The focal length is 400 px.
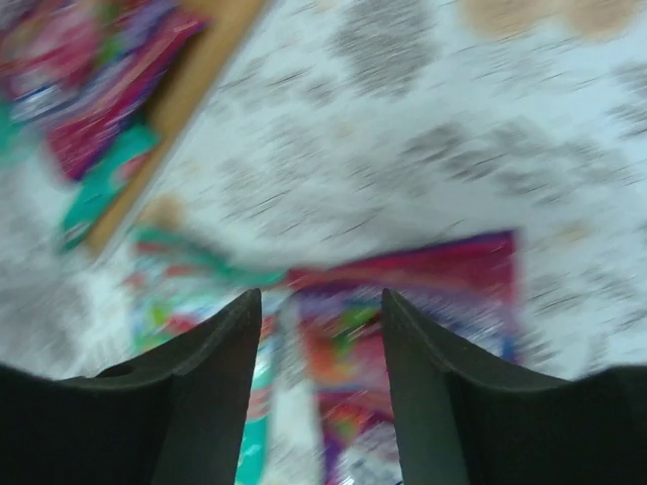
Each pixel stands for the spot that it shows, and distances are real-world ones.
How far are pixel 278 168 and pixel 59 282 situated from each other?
0.864ft

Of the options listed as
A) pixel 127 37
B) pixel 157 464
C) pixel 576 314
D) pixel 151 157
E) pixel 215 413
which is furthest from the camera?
pixel 151 157

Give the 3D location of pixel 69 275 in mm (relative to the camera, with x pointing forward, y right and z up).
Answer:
(362, -234, -26)

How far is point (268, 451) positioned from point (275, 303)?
121mm

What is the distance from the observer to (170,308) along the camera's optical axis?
27.1 cm

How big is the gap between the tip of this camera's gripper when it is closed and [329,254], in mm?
100

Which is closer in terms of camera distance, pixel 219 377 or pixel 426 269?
pixel 219 377

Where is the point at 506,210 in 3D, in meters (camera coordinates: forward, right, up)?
(0.202, 0.094, 0.019)

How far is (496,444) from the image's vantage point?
0.06 meters

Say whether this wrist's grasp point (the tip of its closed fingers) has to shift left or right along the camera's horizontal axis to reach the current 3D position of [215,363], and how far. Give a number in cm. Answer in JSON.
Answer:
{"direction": "left", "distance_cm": 2.2}

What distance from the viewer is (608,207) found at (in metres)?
0.18

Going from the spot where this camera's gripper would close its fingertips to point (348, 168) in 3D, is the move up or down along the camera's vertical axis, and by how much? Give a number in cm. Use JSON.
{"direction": "up", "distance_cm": 6.6}

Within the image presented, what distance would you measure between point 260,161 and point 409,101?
0.10m

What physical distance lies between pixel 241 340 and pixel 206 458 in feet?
0.12

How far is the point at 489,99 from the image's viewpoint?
19.7 cm

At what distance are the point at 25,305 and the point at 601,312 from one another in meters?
0.49

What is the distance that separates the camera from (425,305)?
20.1 centimetres

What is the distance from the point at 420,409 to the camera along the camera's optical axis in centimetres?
8.7

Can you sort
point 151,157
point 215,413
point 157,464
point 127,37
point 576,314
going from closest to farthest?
point 157,464, point 215,413, point 576,314, point 127,37, point 151,157

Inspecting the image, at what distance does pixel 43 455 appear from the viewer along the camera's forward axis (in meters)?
0.04

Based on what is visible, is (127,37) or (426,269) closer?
(426,269)

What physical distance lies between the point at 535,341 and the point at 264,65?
0.732ft

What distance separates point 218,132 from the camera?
0.880 ft

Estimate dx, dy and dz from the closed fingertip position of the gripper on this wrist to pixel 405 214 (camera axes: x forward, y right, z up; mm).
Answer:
(75, 48, 37)

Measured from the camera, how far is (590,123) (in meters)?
0.18

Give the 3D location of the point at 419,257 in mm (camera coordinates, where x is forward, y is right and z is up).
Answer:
(210, 50, -5)
